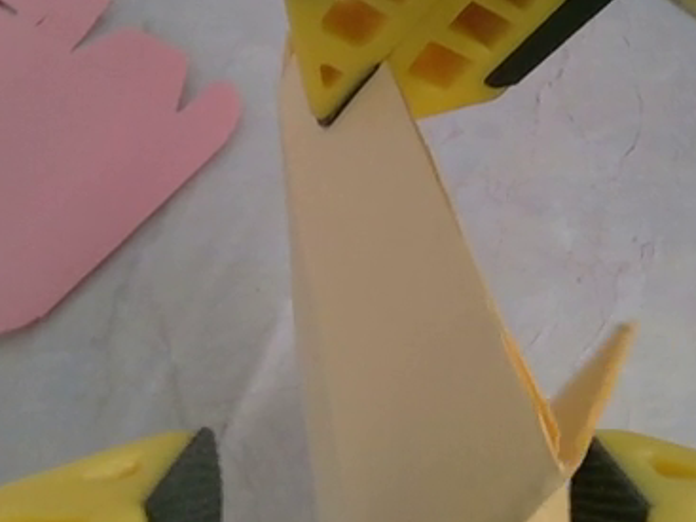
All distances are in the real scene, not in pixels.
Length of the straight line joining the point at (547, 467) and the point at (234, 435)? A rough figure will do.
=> 12 inches
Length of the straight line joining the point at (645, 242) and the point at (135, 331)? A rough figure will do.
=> 11 inches
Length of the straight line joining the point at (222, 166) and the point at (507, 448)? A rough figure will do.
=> 16 inches
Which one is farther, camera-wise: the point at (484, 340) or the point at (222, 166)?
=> the point at (222, 166)
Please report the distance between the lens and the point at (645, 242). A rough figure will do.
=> 17 inches
